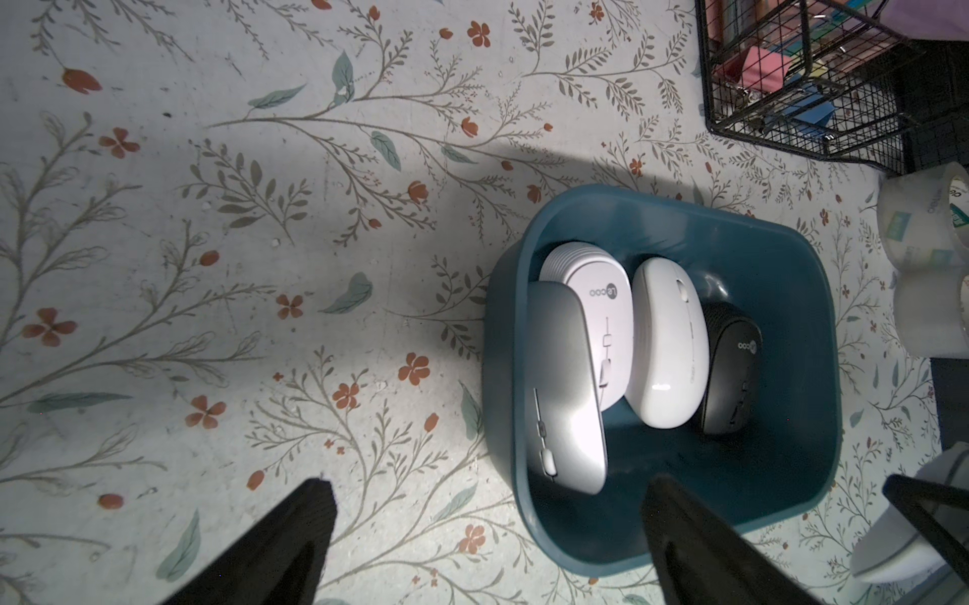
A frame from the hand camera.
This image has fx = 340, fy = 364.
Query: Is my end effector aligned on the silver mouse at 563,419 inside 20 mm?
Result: no
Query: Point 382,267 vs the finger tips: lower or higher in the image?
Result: In the image, point 382,267 appears higher than the finger tips.
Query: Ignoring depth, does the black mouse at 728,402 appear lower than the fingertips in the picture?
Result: No.
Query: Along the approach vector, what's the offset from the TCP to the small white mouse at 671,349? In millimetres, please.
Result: Roughly 116 mm ahead of the tips.
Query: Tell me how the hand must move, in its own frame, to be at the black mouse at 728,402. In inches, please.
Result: In the end effector's frame, the offset from the fingertips to the black mouse at 728,402 is 6.8 in to the right, 3.1 in down and 4.7 in forward.
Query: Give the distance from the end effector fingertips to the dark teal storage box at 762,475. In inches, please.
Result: Distance is 9.1 in.
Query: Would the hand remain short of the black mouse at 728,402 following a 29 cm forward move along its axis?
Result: no
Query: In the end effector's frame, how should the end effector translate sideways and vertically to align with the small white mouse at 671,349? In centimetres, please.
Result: Move 11.8 cm to the right and 3.4 cm down.
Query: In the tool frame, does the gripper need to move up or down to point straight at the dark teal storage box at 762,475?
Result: It's down in the gripper's frame.
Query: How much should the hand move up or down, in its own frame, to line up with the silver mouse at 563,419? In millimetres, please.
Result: The gripper's vertical error to the silver mouse at 563,419, expressed in its own frame, is 37 mm down.
